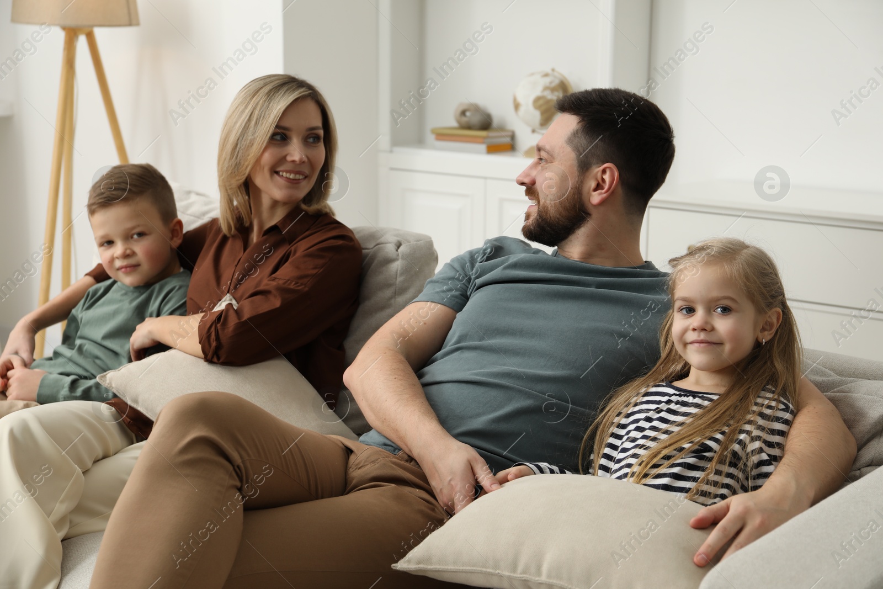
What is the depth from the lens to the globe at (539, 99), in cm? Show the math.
Opposite edges: (558, 71), (523, 122)
Real size across the line of sight ≈ 13.8 cm
Size in the image = √((558 - 523)² + (122 - 71)²) = 62 px
Focal length ≈ 2120 px
Depth = focal length · real size / size in the image = 2120 · 13.8 / 62 = 471.9 cm
